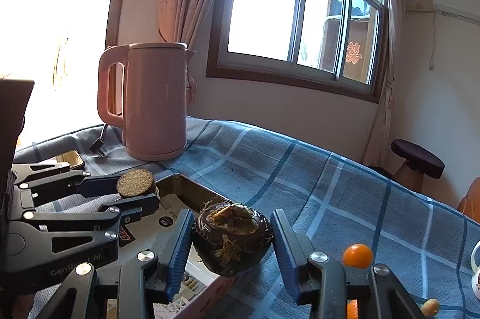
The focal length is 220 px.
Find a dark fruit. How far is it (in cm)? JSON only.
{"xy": [232, 236], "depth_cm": 9.8}
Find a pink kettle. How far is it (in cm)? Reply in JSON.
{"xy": [152, 120], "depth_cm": 38.7}
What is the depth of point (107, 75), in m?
0.349
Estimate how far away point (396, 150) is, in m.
1.519
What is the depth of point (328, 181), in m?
0.348
